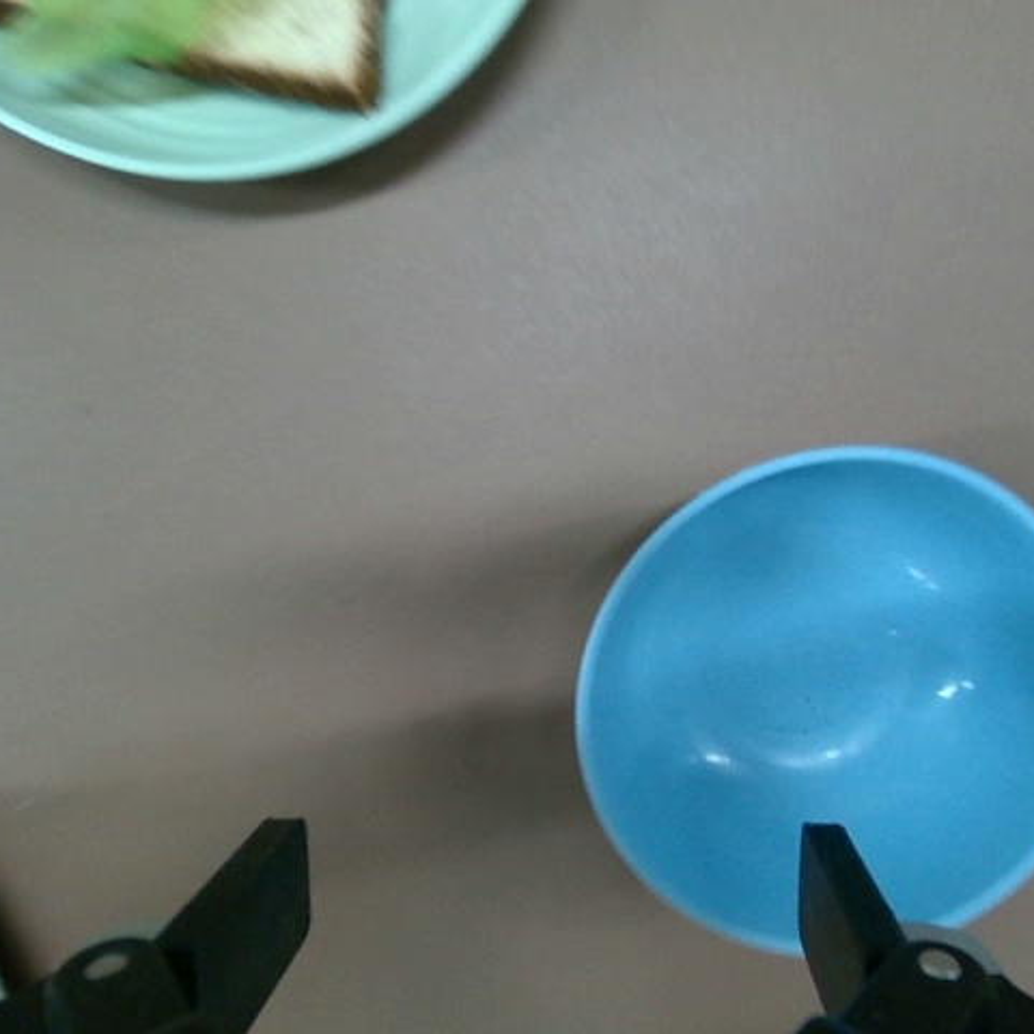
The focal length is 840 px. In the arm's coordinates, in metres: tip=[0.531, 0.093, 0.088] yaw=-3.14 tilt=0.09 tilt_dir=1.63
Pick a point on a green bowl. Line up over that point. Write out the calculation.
Green bowl: pixel (132, 119)
Going straight down, the gripper lands at: (568, 733)
Error right in the image: about -0.112 m
Error up in the image: about 0.159 m
Image right, in the arm's axes = (cos(yaw), sin(yaw)) = (cos(-3.14), sin(-3.14)) = (-1.000, -0.002)
Image up, in the arm's axes = (-sin(yaw), cos(yaw)) = (0.002, -1.000)
Move = error right * image right + error up * image up = -0.112 * (-1.000, -0.002) + 0.159 * (0.002, -1.000) = (0.112, -0.159) m
New position = tip + move = (0.531, 0.093) + (0.112, -0.159) = (0.643, -0.066) m
Length of the move = sqrt(0.112^2 + (-0.159)^2) = 0.194 m
Already lined up (within 0.02 m)? 0.194 >= 0.02, so no
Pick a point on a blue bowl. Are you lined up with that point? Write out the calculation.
Blue bowl: pixel (854, 640)
Going straight down, the gripper lands at: (568, 733)
Error right in the image: about 0.085 m
Error up in the image: about 0.010 m
Image right, in the arm's axes = (cos(yaw), sin(yaw)) = (cos(-3.14), sin(-3.14)) = (-1.000, -0.002)
Image up, in the arm's axes = (-sin(yaw), cos(yaw)) = (0.002, -1.000)
Move = error right * image right + error up * image up = 0.085 * (-1.000, -0.002) + 0.010 * (0.002, -1.000) = (-0.085, -0.010) m
New position = tip + move = (0.531, 0.093) + (-0.085, -0.010) = (0.446, 0.083) m
Length of the move = sqrt((-0.085)^2 + (-0.010)^2) = 0.086 m
Lined up (within 0.02 m)? 0.086 >= 0.02, so no
